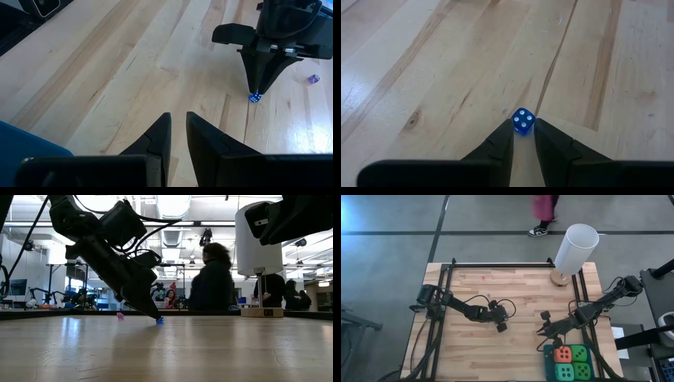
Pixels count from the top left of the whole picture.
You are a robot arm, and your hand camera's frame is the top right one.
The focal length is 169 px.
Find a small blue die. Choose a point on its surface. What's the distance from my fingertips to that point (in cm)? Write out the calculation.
Where the fingertips would meet: at (524, 124), depth ≈ 11.0 cm
Small blue die: at (522, 121), depth ≈ 11.3 cm
Forward = object depth − fingertip depth = 11.3 − 11.0 = 0.3 cm
Right of the fingertips ≈ -0.1 cm
Down from the fingertips ≈ -0.1 cm
Total distance = √(forward² + right² + down²) = √(0.3² + (-0.1)² + (-0.1)²) = 0.3 cm
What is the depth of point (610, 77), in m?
0.138
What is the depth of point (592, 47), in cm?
15.2
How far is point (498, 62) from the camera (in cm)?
14.6
